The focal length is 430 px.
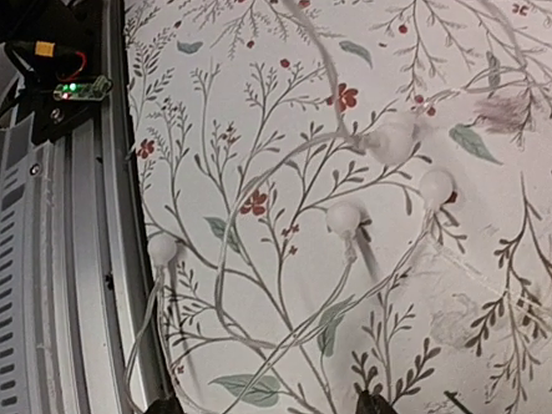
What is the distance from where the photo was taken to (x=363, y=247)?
0.191 metres

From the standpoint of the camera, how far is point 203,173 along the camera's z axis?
240 mm

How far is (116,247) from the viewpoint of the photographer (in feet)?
0.783

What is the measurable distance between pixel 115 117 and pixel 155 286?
0.468 feet

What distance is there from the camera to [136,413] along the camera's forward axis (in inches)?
7.43

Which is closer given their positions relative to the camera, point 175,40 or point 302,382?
point 302,382

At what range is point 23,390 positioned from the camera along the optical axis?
21.5 cm

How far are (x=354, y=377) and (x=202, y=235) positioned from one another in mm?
107

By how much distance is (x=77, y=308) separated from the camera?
22.9cm

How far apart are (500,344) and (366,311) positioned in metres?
0.060

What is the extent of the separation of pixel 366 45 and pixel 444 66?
0.165ft

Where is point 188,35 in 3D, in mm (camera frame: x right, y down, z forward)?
(-67, -134, 308)

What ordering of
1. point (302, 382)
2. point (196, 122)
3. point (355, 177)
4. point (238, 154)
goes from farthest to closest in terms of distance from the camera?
point (196, 122) → point (238, 154) → point (355, 177) → point (302, 382)

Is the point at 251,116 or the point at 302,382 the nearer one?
the point at 302,382

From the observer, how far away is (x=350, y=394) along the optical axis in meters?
0.164

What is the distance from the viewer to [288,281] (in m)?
0.196

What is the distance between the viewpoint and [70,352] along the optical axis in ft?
0.710

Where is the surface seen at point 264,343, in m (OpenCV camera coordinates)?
(-0.005, 0.062, 0.186)

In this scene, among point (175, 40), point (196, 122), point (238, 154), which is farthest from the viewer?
point (175, 40)

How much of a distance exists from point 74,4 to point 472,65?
1.379 ft

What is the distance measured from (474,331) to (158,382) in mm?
149

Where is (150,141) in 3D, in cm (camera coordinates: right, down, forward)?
(-8.2, -4.3, 26.8)

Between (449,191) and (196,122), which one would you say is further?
(196,122)
